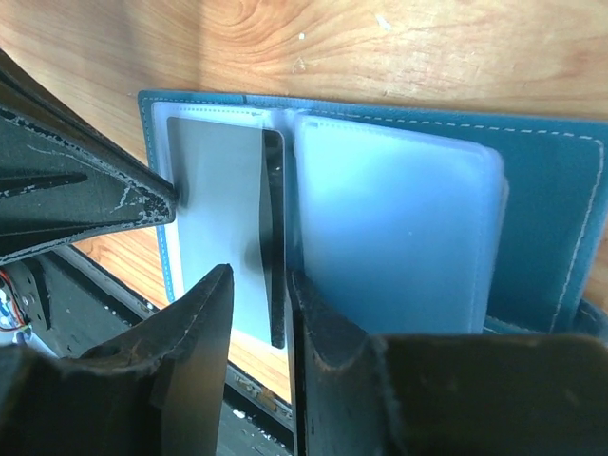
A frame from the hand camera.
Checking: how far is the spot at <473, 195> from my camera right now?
9.2 cm

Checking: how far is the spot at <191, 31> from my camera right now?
13.9 cm

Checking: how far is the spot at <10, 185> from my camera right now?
12.2 cm

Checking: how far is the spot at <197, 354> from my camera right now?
8.5 cm

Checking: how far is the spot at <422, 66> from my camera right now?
10.3 cm

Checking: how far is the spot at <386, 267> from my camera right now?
11.0 cm

